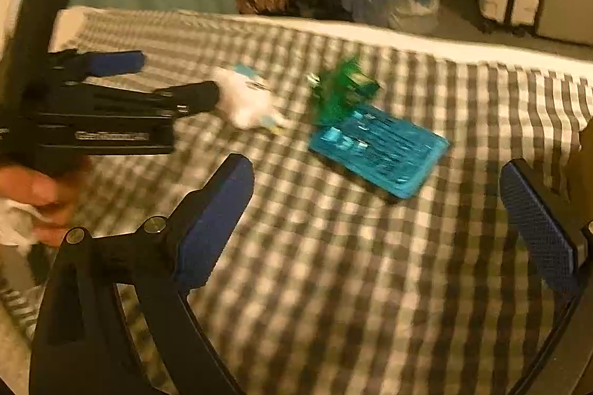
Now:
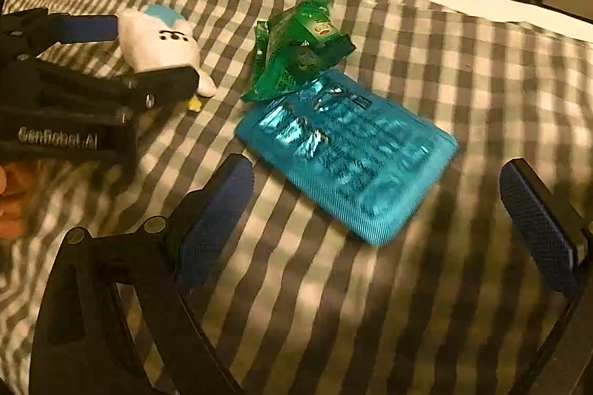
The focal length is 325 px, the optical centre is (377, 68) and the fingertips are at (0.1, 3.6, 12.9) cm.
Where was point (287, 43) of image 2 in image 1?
[338, 89]
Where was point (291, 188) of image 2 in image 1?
[348, 174]
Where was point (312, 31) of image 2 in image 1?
[355, 80]
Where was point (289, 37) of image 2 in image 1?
[339, 85]
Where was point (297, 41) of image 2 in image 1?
[346, 87]
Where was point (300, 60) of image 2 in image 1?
[348, 99]
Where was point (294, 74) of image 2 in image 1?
[345, 108]
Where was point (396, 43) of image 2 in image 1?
[406, 85]
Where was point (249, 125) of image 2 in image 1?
[315, 141]
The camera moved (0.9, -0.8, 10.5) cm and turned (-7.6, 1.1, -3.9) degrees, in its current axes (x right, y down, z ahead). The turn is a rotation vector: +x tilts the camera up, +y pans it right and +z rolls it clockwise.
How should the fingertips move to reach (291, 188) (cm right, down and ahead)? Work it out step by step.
Match in image 1: (348, 174)
Lens distortion: small
With the camera's turn undone = (348, 174) rotated by (7.6, -1.1, 3.9) degrees = (337, 126)
Shift in y = 126 − 188 = -62 px
Pixels from centre = 126 − 68 = 58 px
Depth = (focal length × move down − pixels from centre × move ahead) / shift = (325 × (-0.8) − 58 × 10.5) / (-62) = (-260 − 609) / (-62) = -869 / (-62) = 14.0 cm
Right of the camera ≈ -4.0 cm
Down from the camera ≈ 5.6 cm
Offset = (right, down, depth) − fingertips = (-4.0, 5.6, 14.0) − (0.1, 3.6, 12.9) = (-4.1, 2.0, 1.1) cm
Between the fingers? no
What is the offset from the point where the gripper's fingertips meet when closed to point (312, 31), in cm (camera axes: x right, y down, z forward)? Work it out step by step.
Match in image 1: (355, 80)
Lens distortion: small
With the camera's turn undone = (355, 80) rotated by (7.6, -1.1, 3.9) degrees = (349, 35)
Shift in x = 349 − 312 = 37 px
Pixels from centre = 349 − 377 = -28 px
Depth = (focal length × move right − pixels from centre × move ahead) / shift = (325 × 0.9 − (-28) × 10.5) / 37 = (292.5 − (-294)) / 37 = 586.5 / 37 = 15.9 cm
Right of the camera = (x − centre x) × depth / focal length = (312 − 377) × 15.9 / 325 = -3.2 cm
Down from the camera = (y − centre y) × depth / focal length = (31 − 68) × 15.9 / 325 = -1.8 cm
Offset = (right, down, depth) − fingertips = (-3.2, -1.8, 15.9) − (0.1, 3.6, 12.9) = (-3.3, -5.4, 3.0) cm
Between the fingers? no
